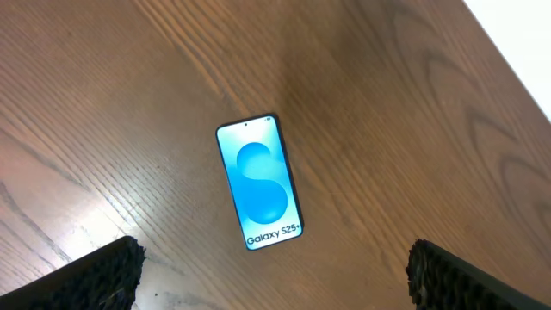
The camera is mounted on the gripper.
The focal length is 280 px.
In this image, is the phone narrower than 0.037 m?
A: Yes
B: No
B
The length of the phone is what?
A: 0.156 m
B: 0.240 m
A
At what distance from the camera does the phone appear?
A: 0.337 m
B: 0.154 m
A
